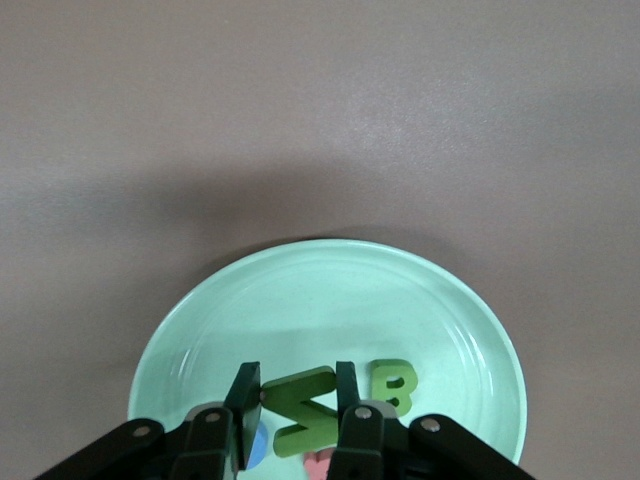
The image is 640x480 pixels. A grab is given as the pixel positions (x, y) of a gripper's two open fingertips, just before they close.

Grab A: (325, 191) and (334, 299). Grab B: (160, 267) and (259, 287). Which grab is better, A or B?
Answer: A

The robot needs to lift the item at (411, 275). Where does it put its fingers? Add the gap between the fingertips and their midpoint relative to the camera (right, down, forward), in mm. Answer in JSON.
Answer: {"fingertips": [[337, 281], [341, 211]], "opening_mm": 35, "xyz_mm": [8, 2, 188]}

